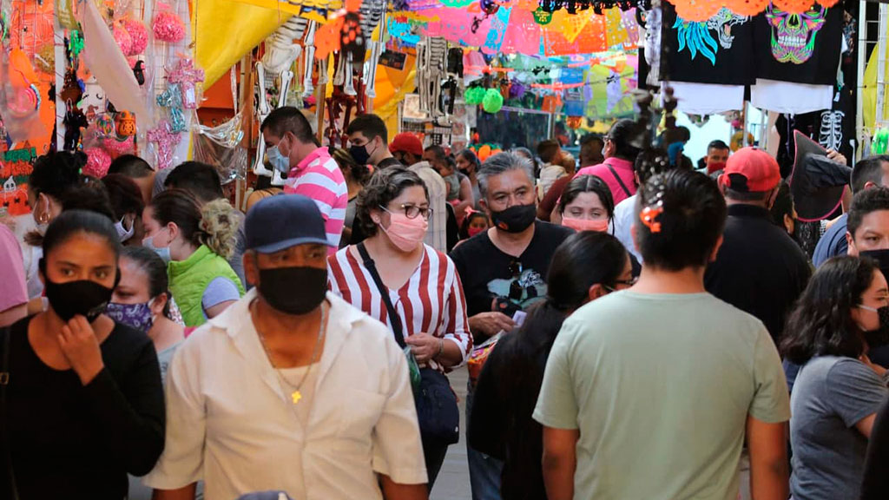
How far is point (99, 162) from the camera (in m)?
6.965
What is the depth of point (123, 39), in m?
7.250
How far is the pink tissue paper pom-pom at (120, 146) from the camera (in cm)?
737.5
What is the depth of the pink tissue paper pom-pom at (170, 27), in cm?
791.8
